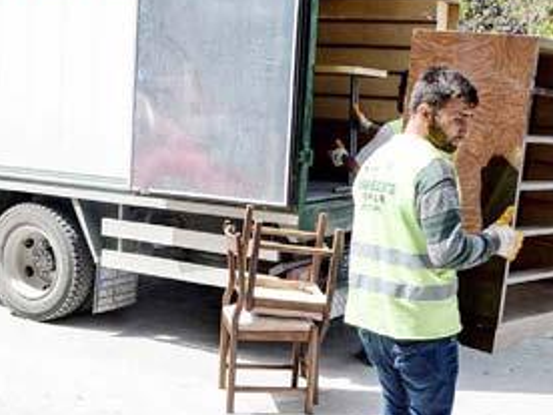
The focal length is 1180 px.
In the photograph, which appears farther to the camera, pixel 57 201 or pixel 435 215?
pixel 57 201

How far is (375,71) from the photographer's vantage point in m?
8.41

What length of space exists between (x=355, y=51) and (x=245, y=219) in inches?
121

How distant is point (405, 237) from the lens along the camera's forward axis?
4.13m

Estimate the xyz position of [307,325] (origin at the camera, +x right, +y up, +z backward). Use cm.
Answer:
(17, -64, -635)

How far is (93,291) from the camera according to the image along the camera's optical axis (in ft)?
25.8

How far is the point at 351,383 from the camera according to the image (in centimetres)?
689

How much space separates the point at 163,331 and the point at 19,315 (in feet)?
3.35

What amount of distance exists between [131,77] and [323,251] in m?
1.69

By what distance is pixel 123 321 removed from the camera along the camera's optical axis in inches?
325

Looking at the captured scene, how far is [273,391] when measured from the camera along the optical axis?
6.21 meters

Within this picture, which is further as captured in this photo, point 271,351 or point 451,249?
point 271,351

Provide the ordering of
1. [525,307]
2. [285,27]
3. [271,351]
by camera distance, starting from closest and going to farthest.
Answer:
[525,307], [285,27], [271,351]

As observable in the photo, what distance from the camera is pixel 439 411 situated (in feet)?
13.9

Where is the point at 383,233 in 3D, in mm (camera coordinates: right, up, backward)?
(380, -93, -4191)

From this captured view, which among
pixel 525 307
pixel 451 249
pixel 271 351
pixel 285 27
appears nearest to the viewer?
pixel 451 249

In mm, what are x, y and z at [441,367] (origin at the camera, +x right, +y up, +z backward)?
(592, -575, -4222)

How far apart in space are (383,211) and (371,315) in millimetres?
382

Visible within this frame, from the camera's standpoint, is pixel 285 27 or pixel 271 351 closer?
pixel 285 27

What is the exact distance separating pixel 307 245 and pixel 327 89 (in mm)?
2355

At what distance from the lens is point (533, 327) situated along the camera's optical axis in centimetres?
469

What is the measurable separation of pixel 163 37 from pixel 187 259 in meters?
1.46

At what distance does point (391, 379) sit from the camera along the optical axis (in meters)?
4.36
